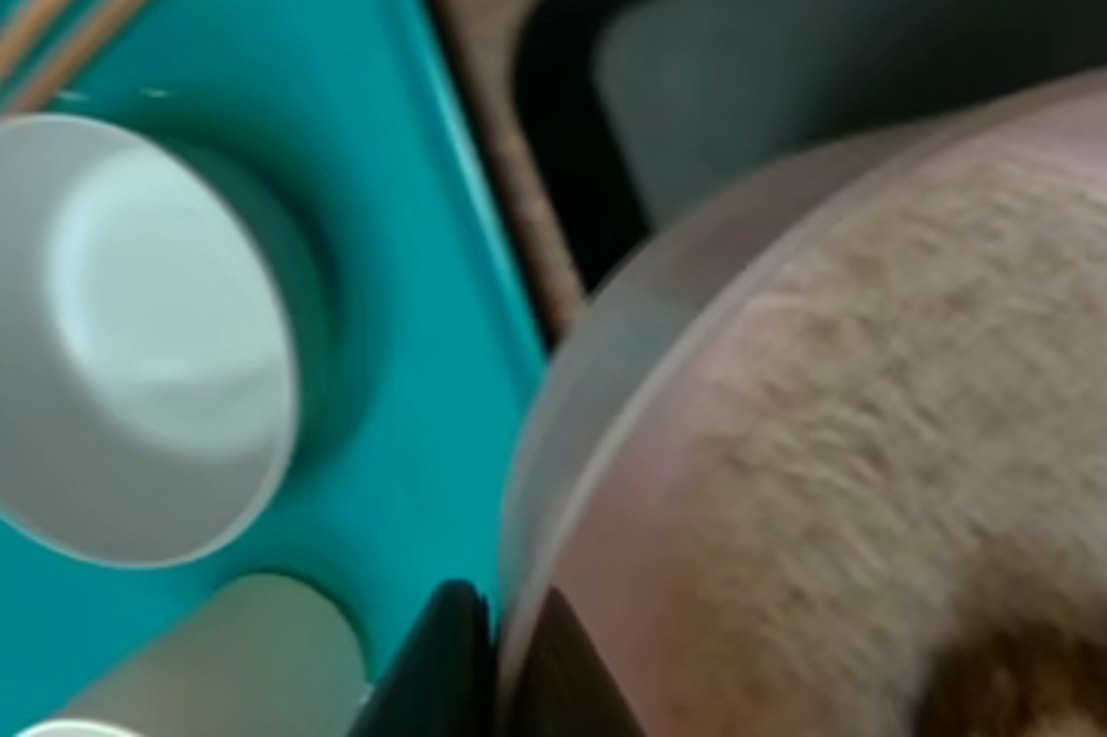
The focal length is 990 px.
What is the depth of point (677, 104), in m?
0.23
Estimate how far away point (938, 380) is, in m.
0.13
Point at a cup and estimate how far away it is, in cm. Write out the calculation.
Location: (110, 298)
Edges: (37, 536), (166, 151)
Span in pixels = sqrt((166 - 37)^2 + (536 - 151)^2) = 406 px
Actual span: about 11.0 cm
Distance = focal length * actual span / span in pixels = 990 * 11.0 / 406 = 26.8 cm
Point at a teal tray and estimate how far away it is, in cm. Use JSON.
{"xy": [277, 65], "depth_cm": 26.2}
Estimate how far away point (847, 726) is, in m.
0.14
